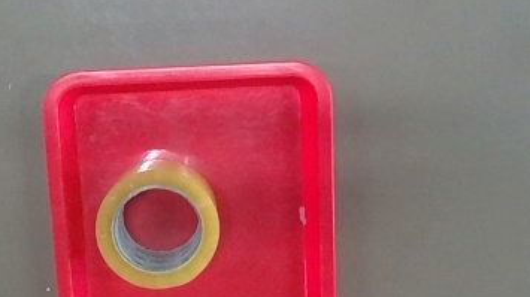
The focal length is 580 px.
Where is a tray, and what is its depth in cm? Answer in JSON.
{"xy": [259, 203], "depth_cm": 57.3}
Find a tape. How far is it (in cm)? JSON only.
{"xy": [109, 236], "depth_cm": 51.6}
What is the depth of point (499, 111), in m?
0.567
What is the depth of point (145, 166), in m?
0.533
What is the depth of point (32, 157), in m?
0.560
